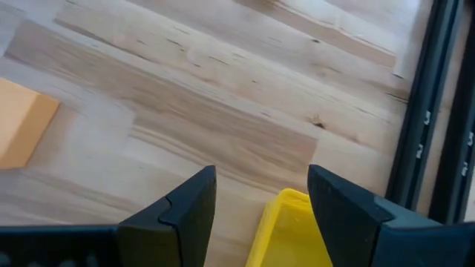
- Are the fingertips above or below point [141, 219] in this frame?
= Above
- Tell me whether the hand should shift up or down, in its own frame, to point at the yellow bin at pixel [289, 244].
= down
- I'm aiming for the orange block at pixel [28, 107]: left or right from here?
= left
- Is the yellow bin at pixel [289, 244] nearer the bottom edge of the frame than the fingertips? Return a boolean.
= True
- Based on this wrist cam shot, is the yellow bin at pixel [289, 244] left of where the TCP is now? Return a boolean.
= False
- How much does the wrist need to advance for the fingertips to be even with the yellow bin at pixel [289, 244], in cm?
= 8.0
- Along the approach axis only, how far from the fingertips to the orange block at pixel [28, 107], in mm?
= 76
